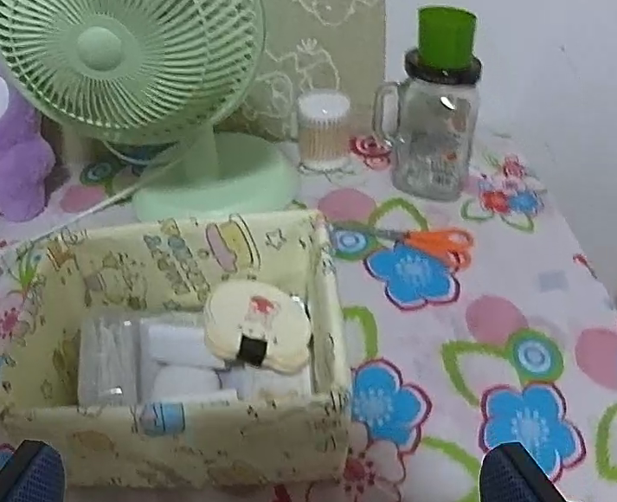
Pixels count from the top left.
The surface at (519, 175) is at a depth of 56.5 centimetres.
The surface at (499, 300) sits 42.6 centimetres from the camera.
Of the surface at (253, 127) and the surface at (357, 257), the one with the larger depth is the surface at (253, 127).
